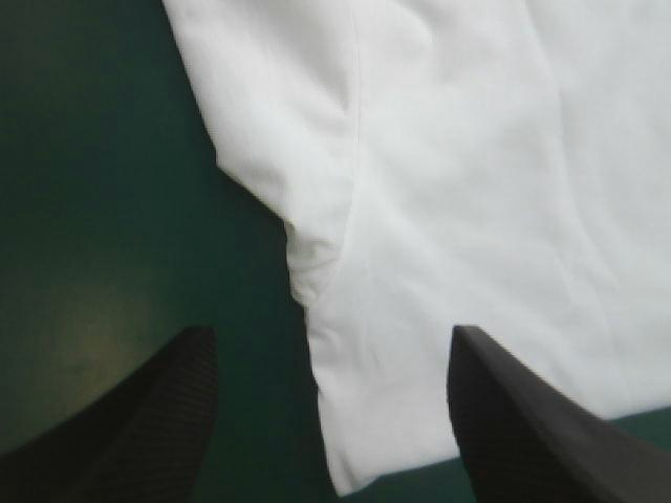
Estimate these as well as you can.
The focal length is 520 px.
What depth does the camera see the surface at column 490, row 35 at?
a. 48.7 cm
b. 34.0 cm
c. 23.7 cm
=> c
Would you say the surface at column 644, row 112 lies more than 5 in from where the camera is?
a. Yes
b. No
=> a
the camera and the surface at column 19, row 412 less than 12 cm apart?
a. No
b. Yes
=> a
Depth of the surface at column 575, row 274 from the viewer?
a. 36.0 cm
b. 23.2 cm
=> b
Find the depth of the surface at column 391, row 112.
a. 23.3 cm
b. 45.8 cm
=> a
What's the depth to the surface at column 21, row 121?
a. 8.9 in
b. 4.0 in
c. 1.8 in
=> a
